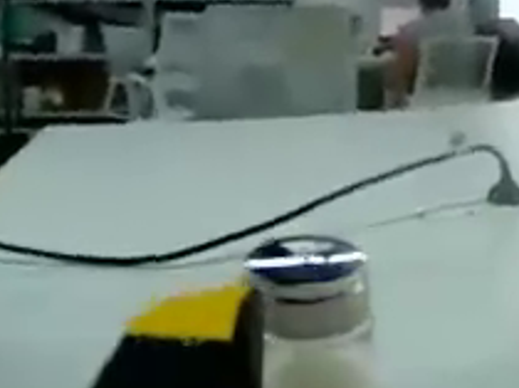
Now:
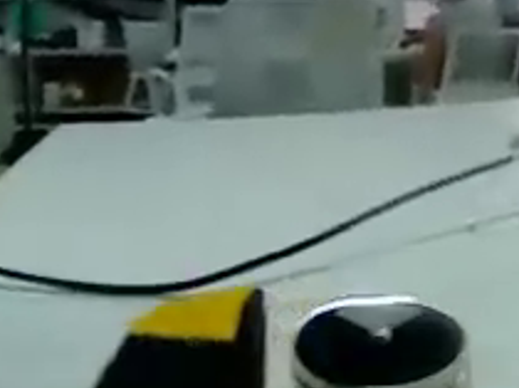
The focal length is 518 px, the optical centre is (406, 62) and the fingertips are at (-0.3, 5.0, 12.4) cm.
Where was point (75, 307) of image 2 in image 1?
[79, 276]
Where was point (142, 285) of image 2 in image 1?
[137, 256]
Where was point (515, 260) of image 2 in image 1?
[461, 245]
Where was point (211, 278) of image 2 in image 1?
[192, 250]
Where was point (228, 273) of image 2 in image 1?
[205, 246]
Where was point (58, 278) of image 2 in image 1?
[63, 251]
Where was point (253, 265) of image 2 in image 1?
[224, 241]
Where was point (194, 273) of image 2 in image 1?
[178, 245]
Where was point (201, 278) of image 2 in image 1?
[184, 249]
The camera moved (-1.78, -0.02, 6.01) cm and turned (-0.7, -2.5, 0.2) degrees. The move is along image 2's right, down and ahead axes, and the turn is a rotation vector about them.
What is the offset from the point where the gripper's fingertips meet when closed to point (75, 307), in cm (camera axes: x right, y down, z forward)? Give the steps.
In image 1: (79, 276)
Lens distortion: too large to triangulate
Estimated depth ≈ 23.8 cm
Right of the camera ≈ -19.9 cm
Down from the camera ≈ 14.7 cm
From the fingertips = (right, down, depth) - fingertips = (-19.9, 14.7, 23.8) - (-0.3, 5.0, 12.4) = (-19.6, 9.7, 11.4) cm
Between the fingers? no
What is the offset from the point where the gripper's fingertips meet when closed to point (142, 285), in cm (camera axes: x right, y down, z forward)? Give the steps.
In image 1: (137, 256)
Lens distortion: too large to triangulate
Estimated depth ≈ 26.8 cm
Right of the camera ≈ -16.3 cm
Down from the camera ≈ 13.8 cm
From the fingertips = (right, down, depth) - fingertips = (-16.3, 13.8, 26.8) - (-0.3, 5.0, 12.4) = (-16.0, 8.8, 14.4) cm
Between the fingers? no
